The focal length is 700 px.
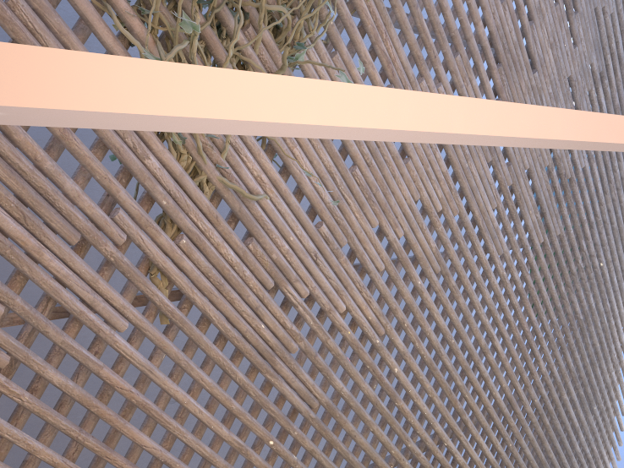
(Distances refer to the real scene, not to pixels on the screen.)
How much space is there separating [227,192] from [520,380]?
2.20 metres

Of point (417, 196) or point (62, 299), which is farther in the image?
point (417, 196)

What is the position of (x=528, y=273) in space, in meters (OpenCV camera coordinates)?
(1.01, 0.17, 3.41)

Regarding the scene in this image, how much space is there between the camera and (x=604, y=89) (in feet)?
13.3

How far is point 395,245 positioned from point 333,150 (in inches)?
17.0

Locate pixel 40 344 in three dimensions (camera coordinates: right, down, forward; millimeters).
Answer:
(-1155, 445, 3025)

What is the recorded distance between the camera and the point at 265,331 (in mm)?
2058

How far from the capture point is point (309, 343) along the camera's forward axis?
2.21 meters

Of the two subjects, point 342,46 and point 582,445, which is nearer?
point 342,46

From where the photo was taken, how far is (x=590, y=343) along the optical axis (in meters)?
4.11

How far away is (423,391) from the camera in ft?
9.30

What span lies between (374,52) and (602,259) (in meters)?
2.25

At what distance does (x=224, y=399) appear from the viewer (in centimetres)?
192

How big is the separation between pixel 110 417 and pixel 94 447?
0.08m

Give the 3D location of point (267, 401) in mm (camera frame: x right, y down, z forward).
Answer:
(-135, 470, 2049)

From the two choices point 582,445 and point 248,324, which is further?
point 582,445

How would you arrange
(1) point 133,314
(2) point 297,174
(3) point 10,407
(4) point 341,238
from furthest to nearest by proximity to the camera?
(3) point 10,407 > (4) point 341,238 > (2) point 297,174 > (1) point 133,314

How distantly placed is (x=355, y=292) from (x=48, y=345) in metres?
1.46

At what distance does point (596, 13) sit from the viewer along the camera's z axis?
3.90 m

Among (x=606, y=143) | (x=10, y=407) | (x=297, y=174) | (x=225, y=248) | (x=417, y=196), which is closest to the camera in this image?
(x=606, y=143)

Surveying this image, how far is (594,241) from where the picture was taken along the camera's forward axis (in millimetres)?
4097

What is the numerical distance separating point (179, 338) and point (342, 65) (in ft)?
5.41

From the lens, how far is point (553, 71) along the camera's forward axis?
3.52 meters
